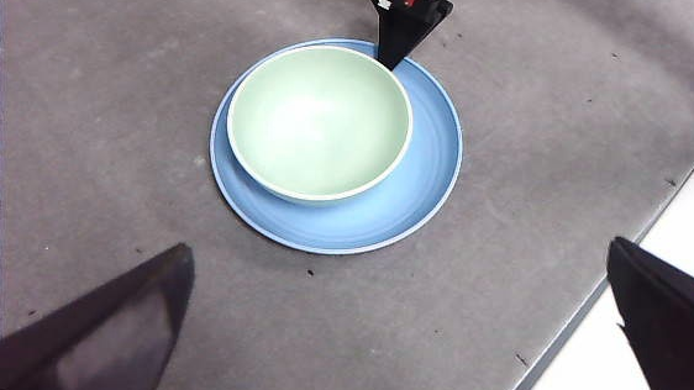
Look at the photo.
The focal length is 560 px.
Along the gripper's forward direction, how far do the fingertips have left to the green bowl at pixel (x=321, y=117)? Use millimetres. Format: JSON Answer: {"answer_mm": 346}
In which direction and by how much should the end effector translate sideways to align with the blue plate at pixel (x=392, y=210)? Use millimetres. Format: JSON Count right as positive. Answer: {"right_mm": -10}
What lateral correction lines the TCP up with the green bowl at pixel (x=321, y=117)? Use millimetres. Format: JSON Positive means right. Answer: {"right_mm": -71}
